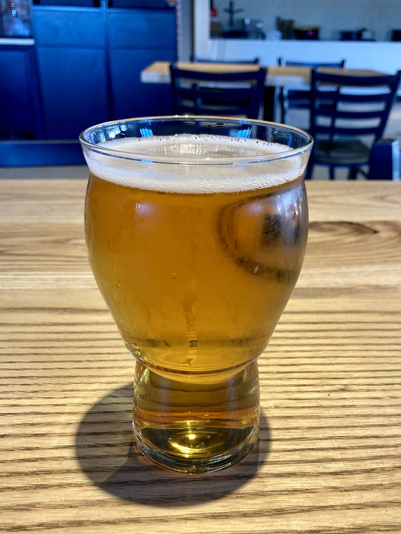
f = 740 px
1. Judging from the image, how far is the glass rim located at (198, 161) from the glass of beer located at (195, 269)?
4 centimeters
2. Estimate the distance between the camera and the glass rim located at (198, 161).
26 centimeters
3. the spot at (219, 145) further from lens than the glass of beer located at (195, 269)
(yes/no)
Yes
4. Say which is more distant from the camera: the spot at (236, 347) or the spot at (104, 394).
The spot at (104, 394)
5. How far from the camera would you say the white foam head located at (195, 163) is?
26 centimeters
6. Can you measure the white foam head located at (195, 163) to the spot at (104, 394)?
13 centimeters
